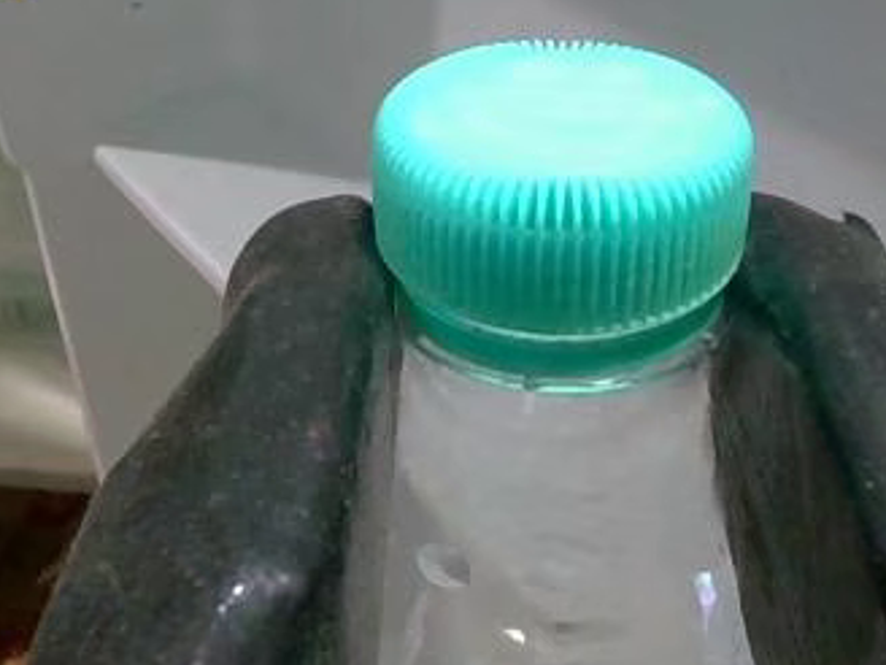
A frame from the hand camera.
Query: How much is the width of the green cap seen at x=557, y=198, in metres? Answer in JSON.
Result: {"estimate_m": 0.028}
